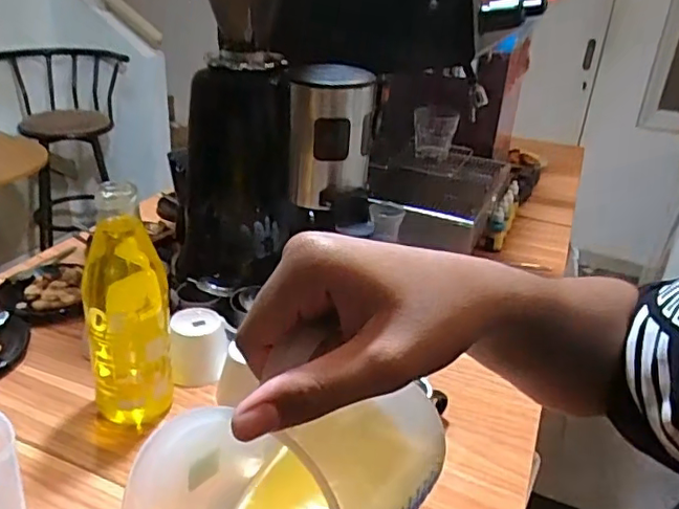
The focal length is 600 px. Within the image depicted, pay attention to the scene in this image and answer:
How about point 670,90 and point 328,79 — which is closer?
point 328,79

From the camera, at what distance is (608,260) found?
2.729m

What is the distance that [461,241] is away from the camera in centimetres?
102.6

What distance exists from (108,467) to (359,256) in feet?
1.543

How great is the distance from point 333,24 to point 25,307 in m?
0.586

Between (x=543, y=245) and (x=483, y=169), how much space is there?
0.581 ft

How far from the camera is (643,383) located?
381mm

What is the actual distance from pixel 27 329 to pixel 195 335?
0.245 metres

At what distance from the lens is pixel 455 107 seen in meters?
1.079

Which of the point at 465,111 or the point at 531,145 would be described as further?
the point at 531,145

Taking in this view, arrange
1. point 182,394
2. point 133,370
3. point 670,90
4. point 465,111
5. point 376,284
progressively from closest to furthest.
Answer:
point 376,284
point 133,370
point 182,394
point 465,111
point 670,90

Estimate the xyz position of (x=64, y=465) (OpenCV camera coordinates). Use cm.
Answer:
(-27.6, 21.2, 59.5)

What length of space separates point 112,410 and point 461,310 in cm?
49.8

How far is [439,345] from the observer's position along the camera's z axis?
10.21 inches

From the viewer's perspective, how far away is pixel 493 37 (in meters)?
0.879

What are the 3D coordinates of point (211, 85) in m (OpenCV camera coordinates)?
(-0.172, -0.227, 0.800)

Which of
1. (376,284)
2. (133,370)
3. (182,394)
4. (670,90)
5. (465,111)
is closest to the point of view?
(376,284)

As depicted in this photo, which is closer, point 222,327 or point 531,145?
point 222,327

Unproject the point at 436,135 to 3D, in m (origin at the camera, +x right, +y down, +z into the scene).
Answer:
(0.163, -0.201, 1.016)

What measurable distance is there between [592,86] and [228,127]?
2.130m

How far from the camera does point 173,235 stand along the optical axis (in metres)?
1.053

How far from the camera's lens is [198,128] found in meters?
0.870

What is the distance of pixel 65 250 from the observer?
0.962m
